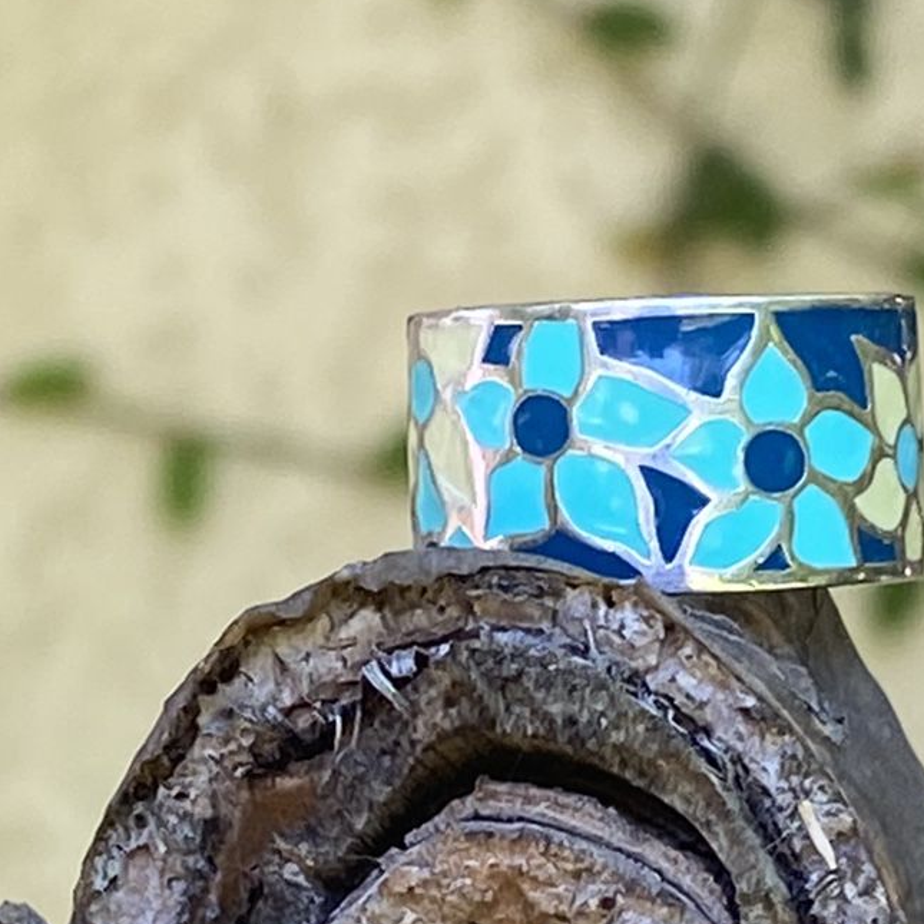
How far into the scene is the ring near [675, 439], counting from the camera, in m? Close to 0.192 m.
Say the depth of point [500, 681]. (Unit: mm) It's about 180 mm away.
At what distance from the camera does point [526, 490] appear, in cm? 19.4 cm, roughly.
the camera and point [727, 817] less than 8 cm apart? No
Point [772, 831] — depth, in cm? Looks like 17.6 cm.
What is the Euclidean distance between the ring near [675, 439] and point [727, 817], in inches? Around 0.9 in, point to point.
